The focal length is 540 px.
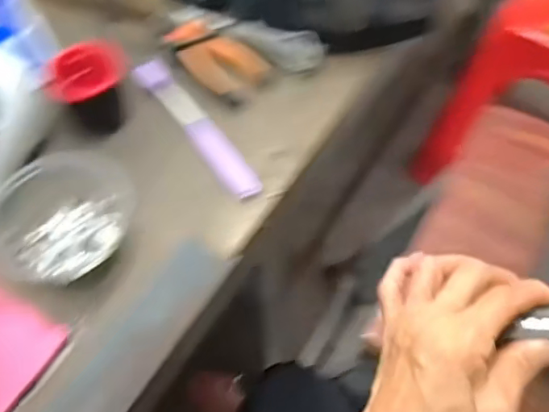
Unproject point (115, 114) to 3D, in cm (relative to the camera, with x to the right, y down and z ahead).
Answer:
(-15.5, -9.0, 52.9)

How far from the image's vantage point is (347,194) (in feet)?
3.669

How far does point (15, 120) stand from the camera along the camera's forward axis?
1.474ft

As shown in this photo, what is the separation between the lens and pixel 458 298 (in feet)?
0.995

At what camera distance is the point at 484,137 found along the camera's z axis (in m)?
0.582

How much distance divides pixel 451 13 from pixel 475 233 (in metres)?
0.991

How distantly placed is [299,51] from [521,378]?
35.8 cm

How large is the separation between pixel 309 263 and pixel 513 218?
0.620 m

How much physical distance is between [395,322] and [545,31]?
36.38 inches

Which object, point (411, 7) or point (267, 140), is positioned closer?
point (267, 140)

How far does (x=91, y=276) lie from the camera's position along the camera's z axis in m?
0.427

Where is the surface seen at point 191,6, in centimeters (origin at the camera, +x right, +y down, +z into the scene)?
(-9.0, -21.5, 59.2)

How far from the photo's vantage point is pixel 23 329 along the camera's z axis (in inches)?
15.81

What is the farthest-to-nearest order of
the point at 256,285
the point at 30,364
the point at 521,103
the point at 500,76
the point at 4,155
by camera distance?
1. the point at 521,103
2. the point at 500,76
3. the point at 256,285
4. the point at 4,155
5. the point at 30,364

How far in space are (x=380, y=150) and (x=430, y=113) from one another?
0.159 m

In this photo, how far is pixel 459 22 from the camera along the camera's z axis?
4.337 ft

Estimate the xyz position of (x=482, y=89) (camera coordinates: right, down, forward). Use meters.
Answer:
(0.430, -0.242, 1.154)

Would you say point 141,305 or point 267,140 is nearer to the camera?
point 141,305

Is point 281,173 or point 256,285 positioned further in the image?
point 256,285

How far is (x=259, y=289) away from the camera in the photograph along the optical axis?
1.974 feet

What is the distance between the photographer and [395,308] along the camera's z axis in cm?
33.2

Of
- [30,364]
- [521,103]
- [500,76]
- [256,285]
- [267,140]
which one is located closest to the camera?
[30,364]

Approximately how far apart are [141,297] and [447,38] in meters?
1.128
